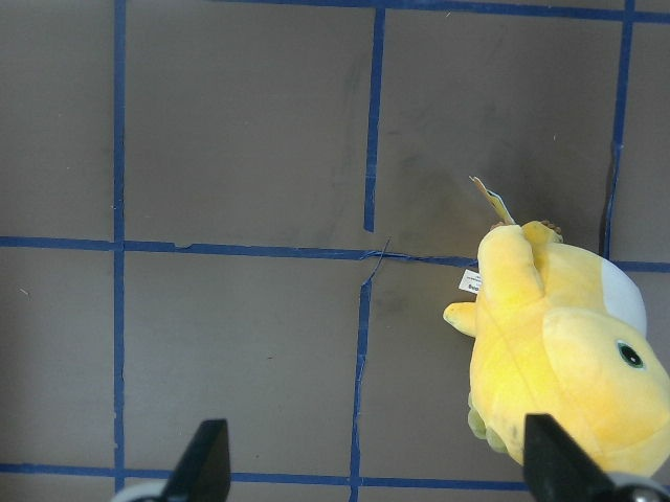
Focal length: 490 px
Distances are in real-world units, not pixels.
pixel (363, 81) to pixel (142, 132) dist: 0.22 metres.
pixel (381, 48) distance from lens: 0.46 metres.
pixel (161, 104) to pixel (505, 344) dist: 0.37 metres.
